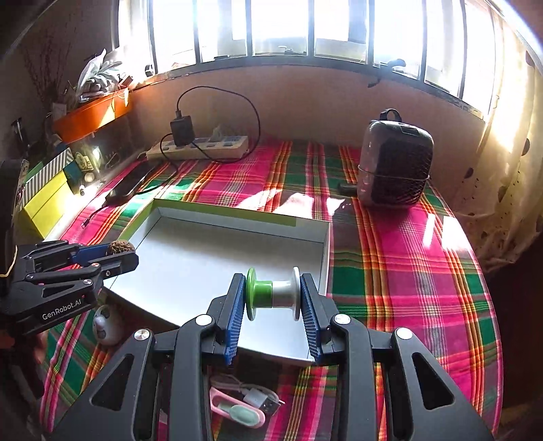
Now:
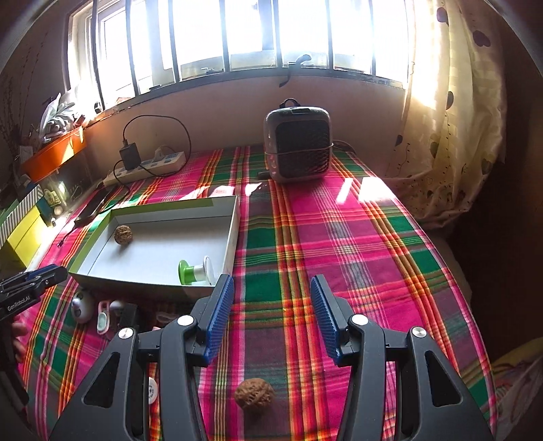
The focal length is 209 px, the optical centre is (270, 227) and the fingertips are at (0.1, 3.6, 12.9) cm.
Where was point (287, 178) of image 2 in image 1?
[376, 203]
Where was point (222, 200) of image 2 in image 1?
[310, 223]
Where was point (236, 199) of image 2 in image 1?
[328, 227]
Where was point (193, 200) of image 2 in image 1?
[268, 213]
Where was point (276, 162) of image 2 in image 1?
[371, 182]
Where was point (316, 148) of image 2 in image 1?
[415, 178]
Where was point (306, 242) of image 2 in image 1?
[396, 295]
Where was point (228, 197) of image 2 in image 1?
[319, 220]
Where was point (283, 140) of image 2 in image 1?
[386, 160]
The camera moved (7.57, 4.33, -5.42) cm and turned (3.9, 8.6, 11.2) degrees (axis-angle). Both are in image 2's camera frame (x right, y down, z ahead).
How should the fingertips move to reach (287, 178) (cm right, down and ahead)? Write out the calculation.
In image 1: (376, 203)
Lens distortion: too large to triangulate
Depth: about 35.2 cm
Right of the camera: about 3.0 cm
Down from the camera: about -8.5 cm
From the fingertips = (right, down, depth) - fingertips = (3.0, -8.5, 35.2) - (0.1, 3.6, 12.9) = (2.9, -12.1, 22.3) cm
Is that point where the fingertips would close? no
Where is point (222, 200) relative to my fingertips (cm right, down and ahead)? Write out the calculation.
In image 1: (310, 223)
Lens distortion: small
With the camera's turn undone = (310, 223) rotated by (-3.9, -8.6, -11.2) degrees = (278, 233)
Disparity in x = 278 - 222 = 56 px
Pixels from centre = 278 - 270 = 8 px
Depth = (focal length * move right - pixels from centre * move ahead) / disparity = (209 * 7.57 - 8 * (-5.42)) / 56 = (1582.13 - (-43.36)) / 56 = 1625.49 / 56 = 29.0 cm
Right of the camera = (x - centre x) * depth / focal length = (222 - 270) * 29.0 / 209 = -6.7 cm
Down from the camera = (y - centre y) * depth / focal length = (200 - 227) * 29.0 / 209 = -3.7 cm
From the fingertips = (right, down, depth) - fingertips = (-6.7, -3.7, 29.0) - (0.1, 3.6, 12.9) = (-6.8, -7.3, 16.1) cm
Is that point where the fingertips would close? no
